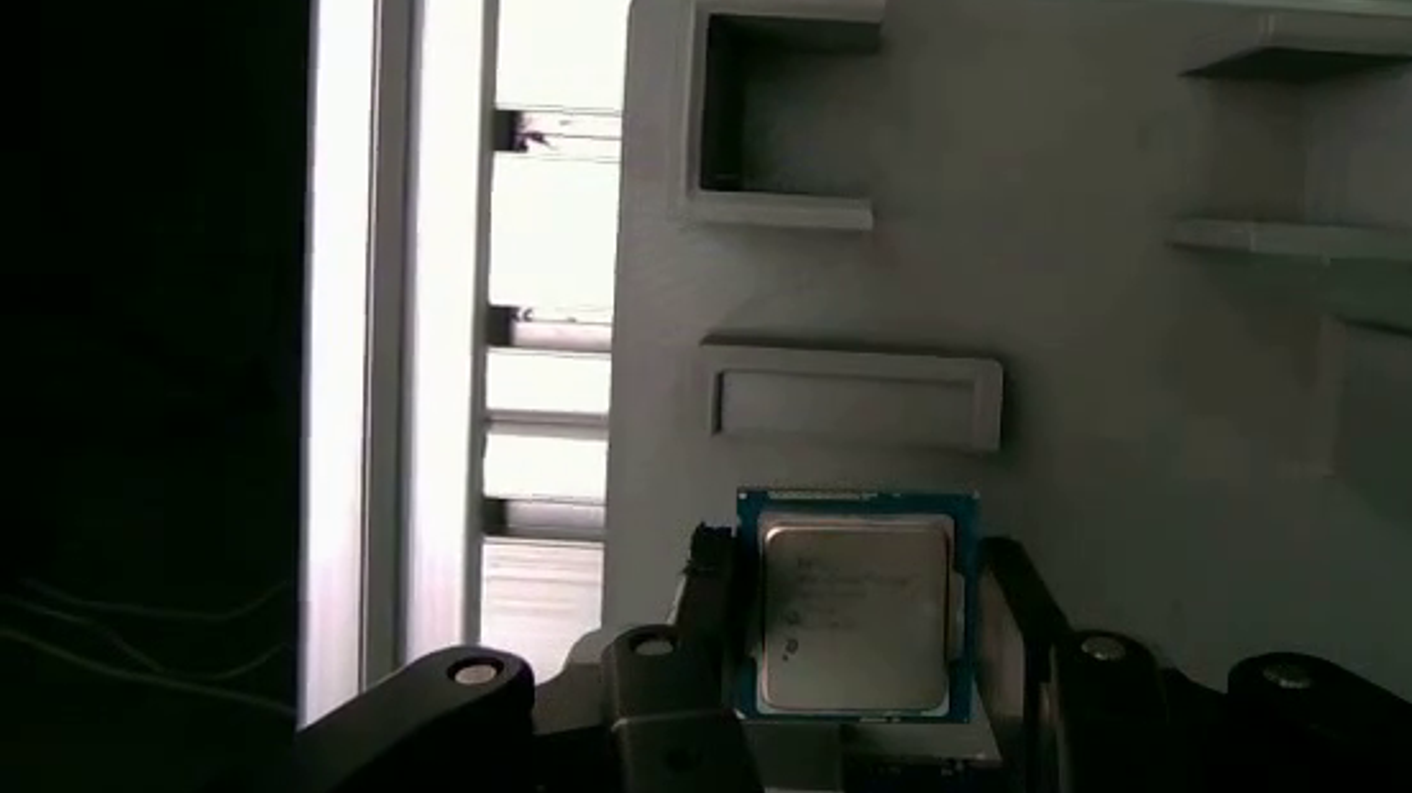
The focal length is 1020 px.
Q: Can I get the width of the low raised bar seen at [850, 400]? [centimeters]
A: Approx. 1.8 centimeters
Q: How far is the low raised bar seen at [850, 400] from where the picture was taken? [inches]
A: Approx. 7.6 inches
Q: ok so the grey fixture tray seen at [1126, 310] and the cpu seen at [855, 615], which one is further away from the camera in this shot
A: The grey fixture tray
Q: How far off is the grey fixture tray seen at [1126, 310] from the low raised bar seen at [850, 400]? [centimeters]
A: Approx. 5.8 centimeters
